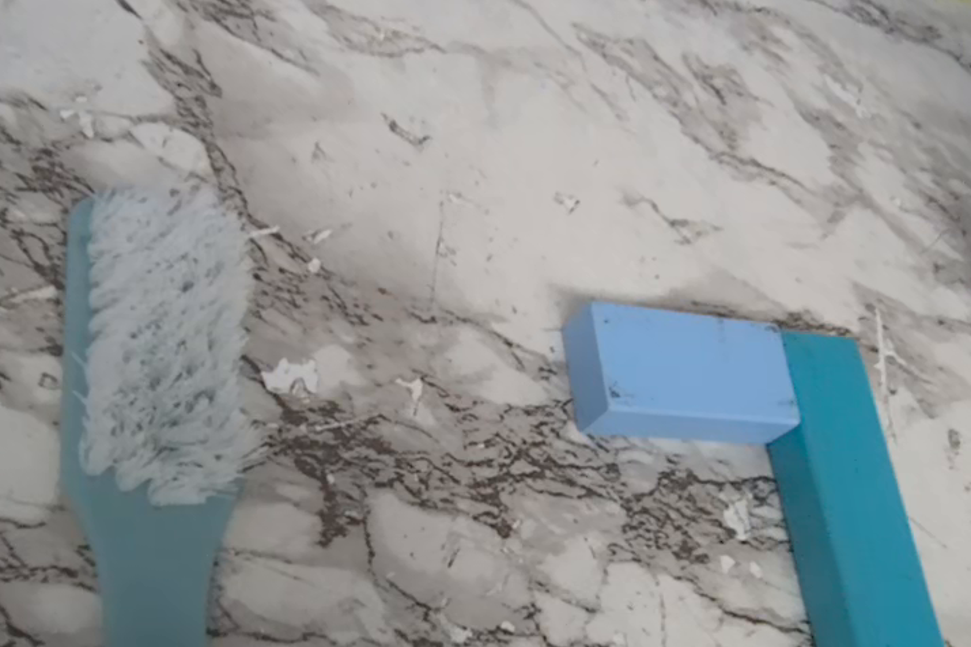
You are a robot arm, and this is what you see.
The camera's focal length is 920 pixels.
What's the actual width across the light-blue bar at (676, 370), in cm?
Something like 3.1cm.
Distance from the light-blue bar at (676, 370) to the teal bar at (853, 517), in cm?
It's about 5.9cm.
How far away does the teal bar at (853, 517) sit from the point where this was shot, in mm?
Maybe 237mm.
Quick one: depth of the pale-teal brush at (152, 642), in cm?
17.1cm, roughly.
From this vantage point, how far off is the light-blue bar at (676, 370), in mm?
232mm from the camera.
